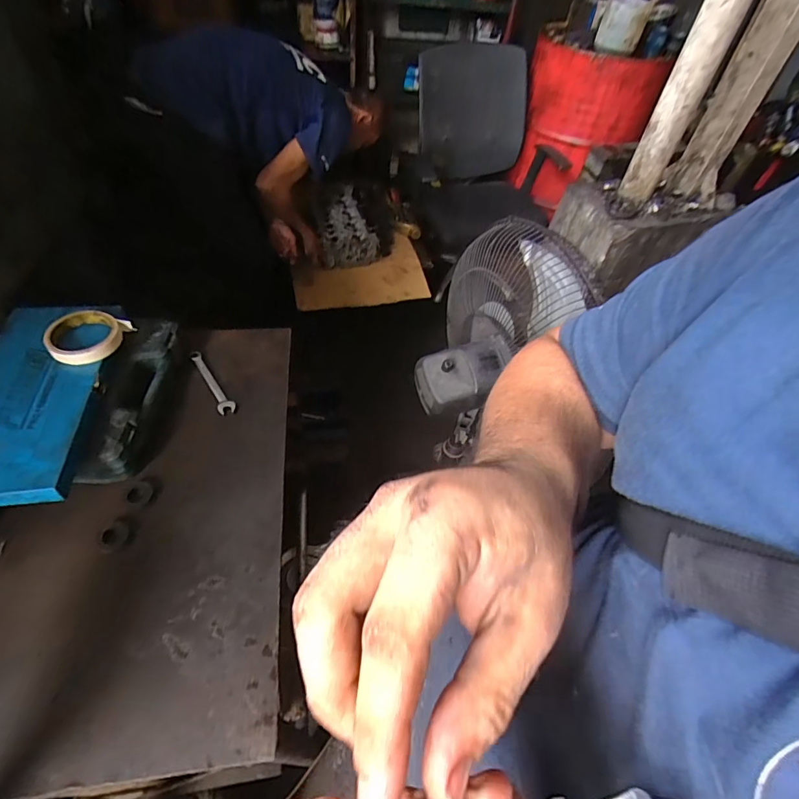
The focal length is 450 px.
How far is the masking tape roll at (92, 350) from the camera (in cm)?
63.5
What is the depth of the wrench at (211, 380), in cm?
72.2
